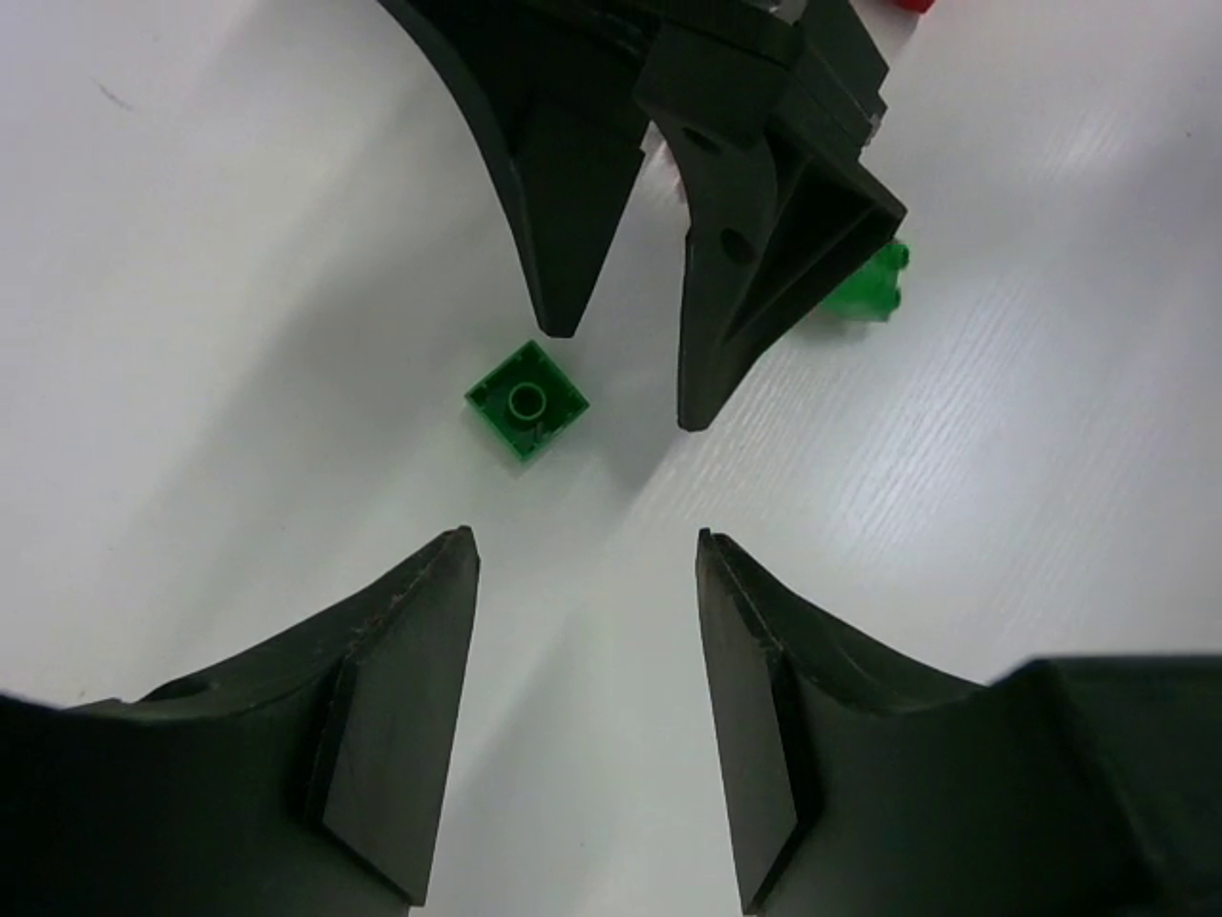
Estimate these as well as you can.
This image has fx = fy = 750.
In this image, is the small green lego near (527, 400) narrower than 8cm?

Yes.

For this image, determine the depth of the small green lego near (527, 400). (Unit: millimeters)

269

